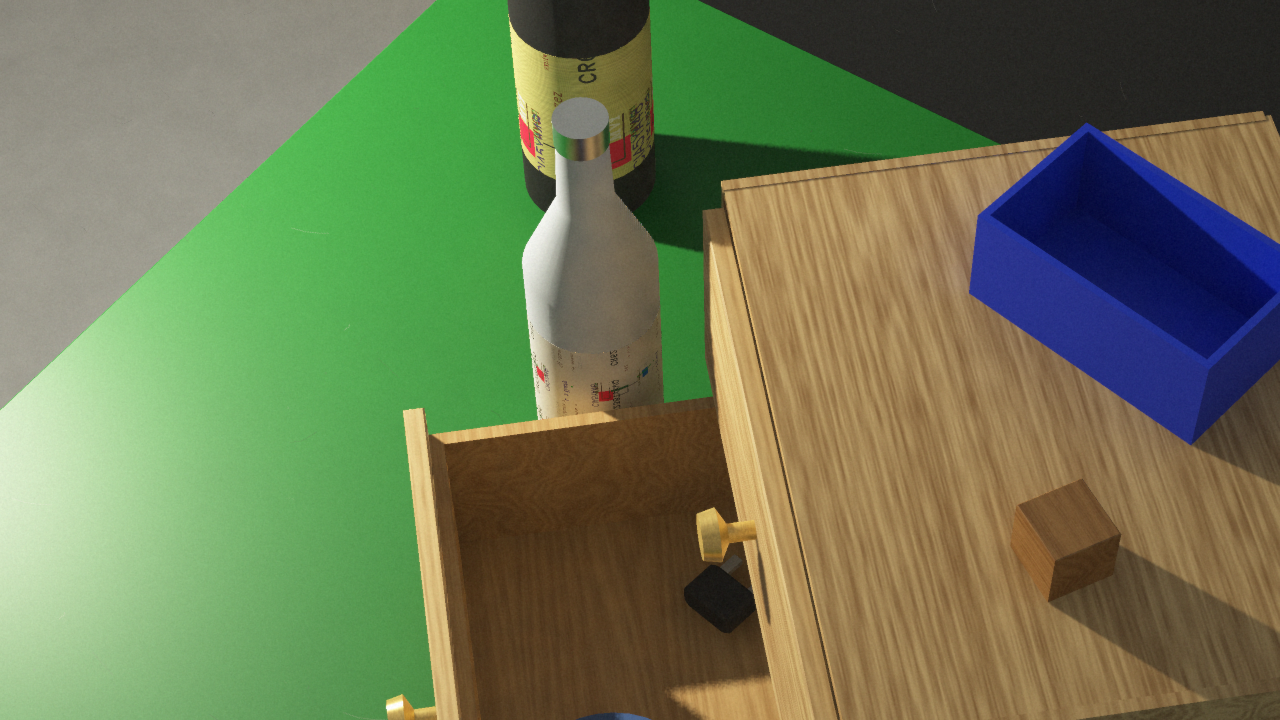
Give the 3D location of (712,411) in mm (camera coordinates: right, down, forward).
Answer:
(41, 29, 1452)

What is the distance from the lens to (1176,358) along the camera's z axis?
118.3cm

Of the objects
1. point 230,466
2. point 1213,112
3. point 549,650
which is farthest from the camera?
point 1213,112

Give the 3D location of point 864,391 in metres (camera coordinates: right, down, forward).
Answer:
(0.109, 0.015, 1.242)

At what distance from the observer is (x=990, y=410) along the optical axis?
48.54 inches

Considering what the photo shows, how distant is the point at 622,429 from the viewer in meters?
1.453

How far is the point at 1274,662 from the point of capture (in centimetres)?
114.2

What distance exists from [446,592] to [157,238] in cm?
159.8

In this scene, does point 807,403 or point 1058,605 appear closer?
point 1058,605

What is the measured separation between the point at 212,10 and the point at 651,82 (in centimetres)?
158.1

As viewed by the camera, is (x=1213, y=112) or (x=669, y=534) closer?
(x=669, y=534)

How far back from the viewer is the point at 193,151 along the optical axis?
2.957 meters

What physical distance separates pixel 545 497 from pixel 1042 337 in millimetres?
362

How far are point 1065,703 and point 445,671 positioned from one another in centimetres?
34.5

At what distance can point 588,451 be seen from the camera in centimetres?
146.5

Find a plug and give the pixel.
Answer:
(721, 596)

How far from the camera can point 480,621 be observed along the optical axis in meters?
1.485

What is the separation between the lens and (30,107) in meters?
3.009

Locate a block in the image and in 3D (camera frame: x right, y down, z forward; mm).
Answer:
[1065, 540], at (191, 81, 1144)
